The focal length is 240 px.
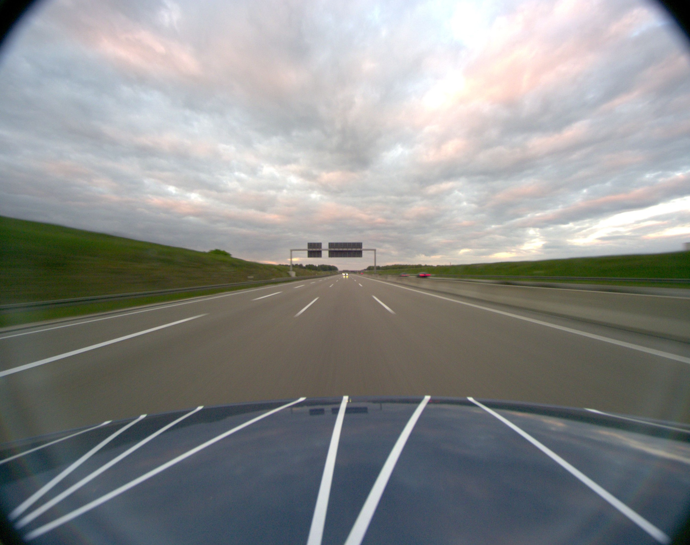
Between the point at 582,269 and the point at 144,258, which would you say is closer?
the point at 144,258

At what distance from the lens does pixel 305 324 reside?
7.98 m

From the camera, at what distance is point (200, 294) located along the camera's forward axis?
769 inches

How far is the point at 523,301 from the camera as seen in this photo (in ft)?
30.1

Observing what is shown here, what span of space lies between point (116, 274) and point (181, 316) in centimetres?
1135

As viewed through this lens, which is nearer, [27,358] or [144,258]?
[27,358]

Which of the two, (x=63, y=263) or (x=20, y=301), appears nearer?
(x=20, y=301)

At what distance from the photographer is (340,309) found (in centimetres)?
1090

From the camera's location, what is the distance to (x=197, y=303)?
14.7 meters

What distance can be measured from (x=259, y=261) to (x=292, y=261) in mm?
14367

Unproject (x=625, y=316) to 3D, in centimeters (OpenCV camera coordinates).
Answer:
(666, 97, 578)

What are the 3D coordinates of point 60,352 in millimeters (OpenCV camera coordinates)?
(-6654, 1789, 5631)

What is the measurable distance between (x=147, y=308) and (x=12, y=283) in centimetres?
551

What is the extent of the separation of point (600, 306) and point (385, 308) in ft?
21.8

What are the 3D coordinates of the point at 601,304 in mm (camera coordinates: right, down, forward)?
(6670, 764, 6342)

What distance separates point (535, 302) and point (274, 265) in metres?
57.5

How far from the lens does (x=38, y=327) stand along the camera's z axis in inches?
330

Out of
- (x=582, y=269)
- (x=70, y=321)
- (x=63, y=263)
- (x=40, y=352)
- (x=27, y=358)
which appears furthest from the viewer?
(x=582, y=269)

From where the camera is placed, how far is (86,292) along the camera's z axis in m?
13.7

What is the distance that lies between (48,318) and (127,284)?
25.5 ft

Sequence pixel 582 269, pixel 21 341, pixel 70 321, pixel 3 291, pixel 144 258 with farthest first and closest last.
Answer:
pixel 582 269 → pixel 144 258 → pixel 3 291 → pixel 70 321 → pixel 21 341

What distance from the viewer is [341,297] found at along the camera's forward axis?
15.8m

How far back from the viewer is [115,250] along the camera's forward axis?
19760 millimetres
